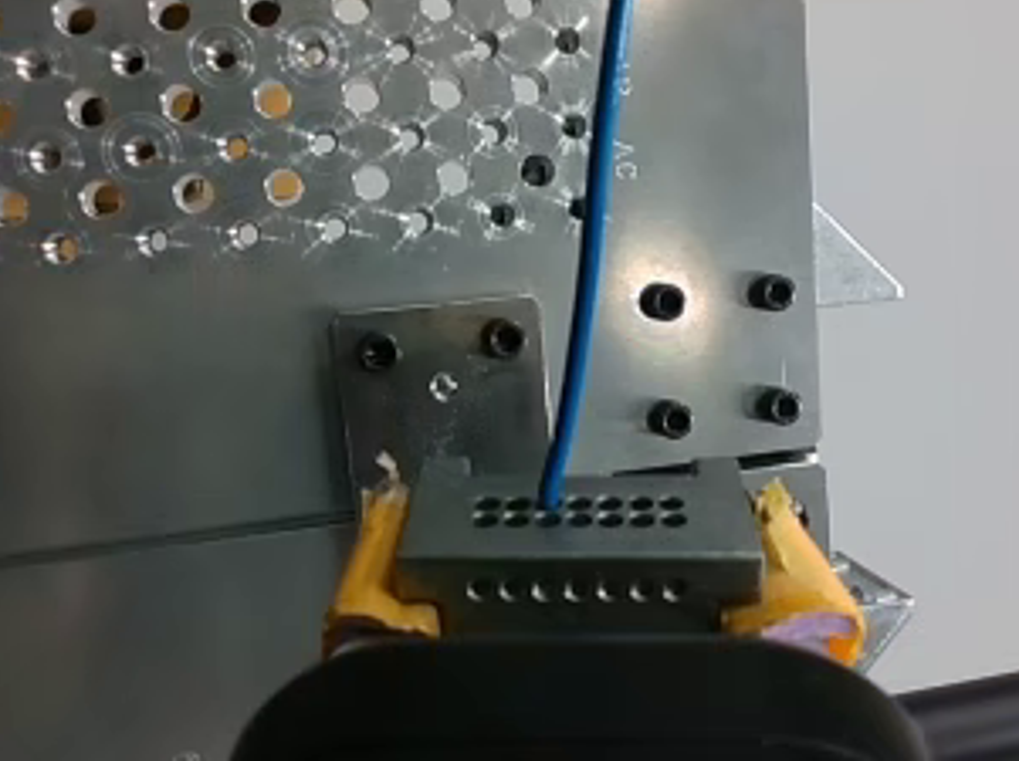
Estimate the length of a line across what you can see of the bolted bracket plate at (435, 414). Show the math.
Real span ≈ 5.1 cm
Opposite edges: (335, 404), (548, 384)
Span in pixels = √((548 − 335)² + (404 − 384)²) = 214 px
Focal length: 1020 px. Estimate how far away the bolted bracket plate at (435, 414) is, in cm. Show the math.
Depth = focal length × real span / span in pixels = 1020 × 5.1 / 214 = 24.3 cm
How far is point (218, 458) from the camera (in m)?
0.243
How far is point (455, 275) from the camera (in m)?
0.248
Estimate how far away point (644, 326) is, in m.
0.260
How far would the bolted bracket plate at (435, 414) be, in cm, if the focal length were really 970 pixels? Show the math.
Depth = focal length × real span / span in pixels = 970 × 5.1 / 214 = 23.1 cm
